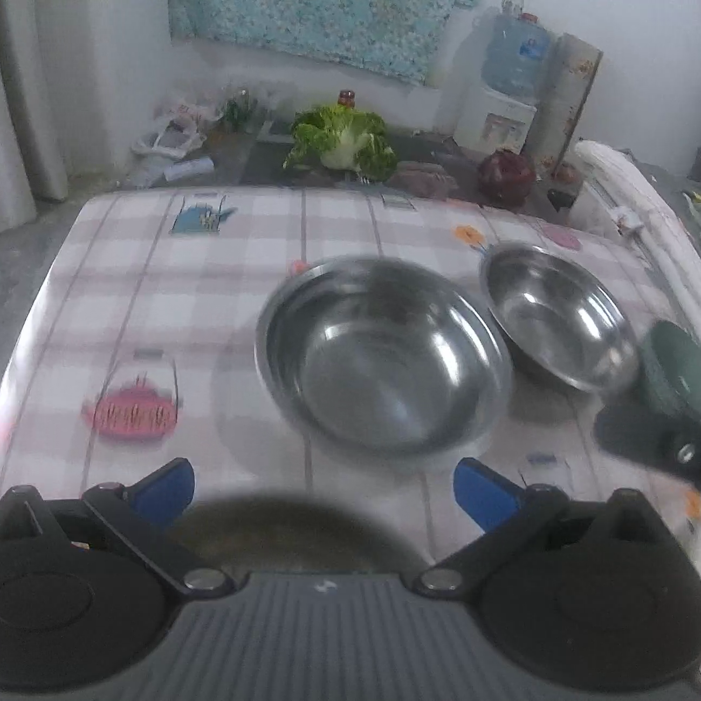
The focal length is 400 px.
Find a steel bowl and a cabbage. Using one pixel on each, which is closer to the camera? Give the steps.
Steel bowl: pixel (383, 358), depth ≈ 29.7 cm
Cabbage: pixel (345, 141), depth ≈ 51.1 cm
Depths: 29.7 < 51.1
Answer: steel bowl
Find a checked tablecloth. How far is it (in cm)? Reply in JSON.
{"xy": [224, 281], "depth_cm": 33.4}
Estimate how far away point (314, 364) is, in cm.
27.9
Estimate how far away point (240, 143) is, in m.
1.48
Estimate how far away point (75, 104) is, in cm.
105.9
